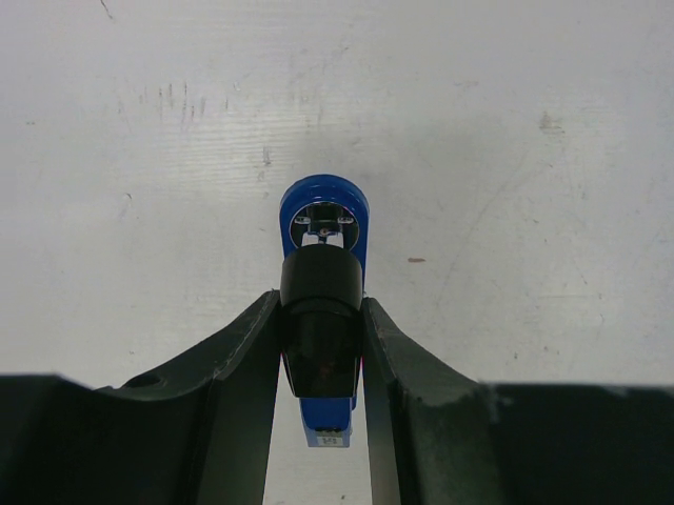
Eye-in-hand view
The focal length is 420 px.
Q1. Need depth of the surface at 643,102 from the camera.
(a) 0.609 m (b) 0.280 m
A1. b

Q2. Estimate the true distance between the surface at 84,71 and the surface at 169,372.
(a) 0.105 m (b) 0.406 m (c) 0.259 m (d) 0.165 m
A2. c

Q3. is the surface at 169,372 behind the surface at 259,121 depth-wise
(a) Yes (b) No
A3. b

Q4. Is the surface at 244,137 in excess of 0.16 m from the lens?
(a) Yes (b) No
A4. a

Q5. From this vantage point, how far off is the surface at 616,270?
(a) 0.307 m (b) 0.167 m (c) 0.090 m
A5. a

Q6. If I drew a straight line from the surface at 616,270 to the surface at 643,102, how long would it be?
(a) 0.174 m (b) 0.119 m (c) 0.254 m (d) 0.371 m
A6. b

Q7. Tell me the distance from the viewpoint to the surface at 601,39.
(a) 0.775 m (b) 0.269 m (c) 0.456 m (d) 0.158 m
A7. b

